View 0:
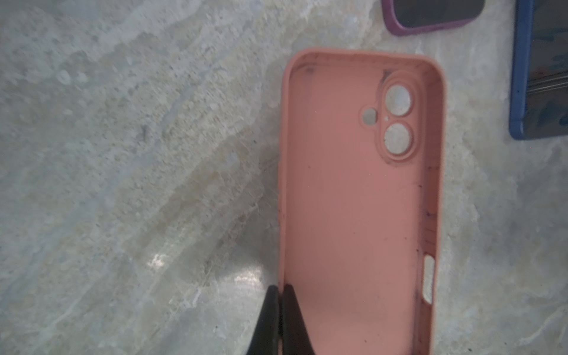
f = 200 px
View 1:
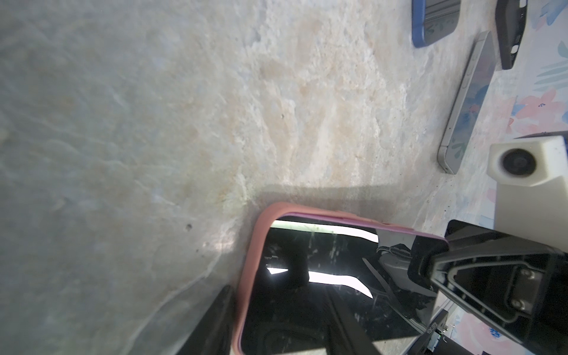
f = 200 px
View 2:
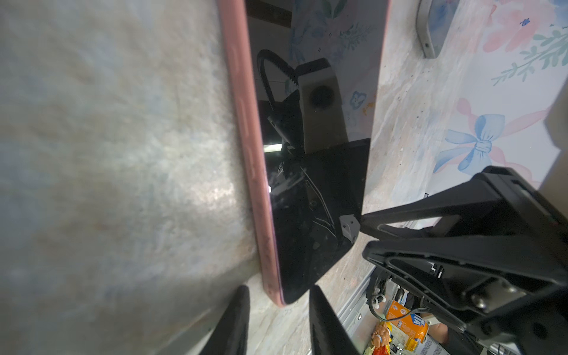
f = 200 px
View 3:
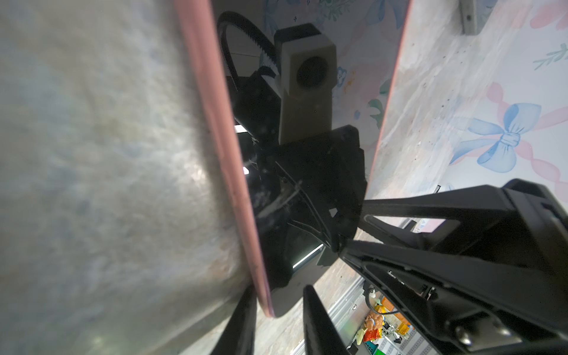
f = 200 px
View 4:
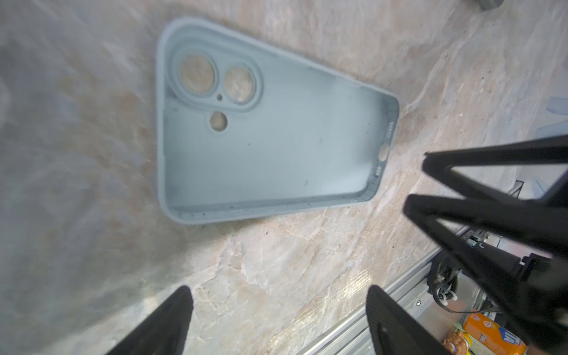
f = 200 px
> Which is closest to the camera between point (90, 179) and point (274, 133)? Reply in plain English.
Of point (90, 179) and point (274, 133), nearest the camera position is point (90, 179).
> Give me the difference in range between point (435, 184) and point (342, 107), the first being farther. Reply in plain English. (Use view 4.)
Depth-wise, point (435, 184) exceeds point (342, 107) by 104 millimetres.
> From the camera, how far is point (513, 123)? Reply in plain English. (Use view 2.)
The range from the camera to point (513, 123) is 447 millimetres.
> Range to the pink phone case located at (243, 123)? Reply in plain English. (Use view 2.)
Relative to the camera, the pink phone case located at (243, 123) sits at a depth of 64 millimetres.
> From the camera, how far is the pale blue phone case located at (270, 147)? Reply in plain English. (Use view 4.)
The depth of the pale blue phone case located at (270, 147) is 108 millimetres.
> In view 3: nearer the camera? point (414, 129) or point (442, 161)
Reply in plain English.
Looking at point (414, 129) and point (442, 161), the camera sits closer to point (414, 129).
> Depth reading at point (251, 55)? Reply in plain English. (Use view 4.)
From where the picture was taken, point (251, 55) is about 90 millimetres away.
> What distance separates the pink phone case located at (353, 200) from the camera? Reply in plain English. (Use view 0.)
The z-distance from the camera to the pink phone case located at (353, 200) is 96 millimetres.
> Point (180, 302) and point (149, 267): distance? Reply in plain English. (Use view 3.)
From point (180, 302) to point (149, 267) it is 22 millimetres.
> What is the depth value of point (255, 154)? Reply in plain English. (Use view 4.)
The camera depth at point (255, 154) is 105 millimetres.
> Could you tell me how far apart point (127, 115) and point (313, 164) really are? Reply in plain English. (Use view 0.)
Point (313, 164) lies at a distance from point (127, 115) of about 99 millimetres.
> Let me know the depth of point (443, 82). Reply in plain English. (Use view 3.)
Seen from the camera, point (443, 82) lies at a depth of 171 millimetres.
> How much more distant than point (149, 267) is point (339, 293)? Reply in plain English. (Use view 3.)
Compared with point (149, 267), point (339, 293) is farther from the lens by 183 millimetres.
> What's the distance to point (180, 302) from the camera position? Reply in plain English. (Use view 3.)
In camera coordinates, point (180, 302) has a depth of 68 millimetres.
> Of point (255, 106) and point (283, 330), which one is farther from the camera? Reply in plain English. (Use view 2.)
Checking point (283, 330) against point (255, 106), the farther from the camera turns out to be point (283, 330).
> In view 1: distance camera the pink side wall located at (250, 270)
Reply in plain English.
Relative to the camera, the pink side wall located at (250, 270) sits at a depth of 93 millimetres.
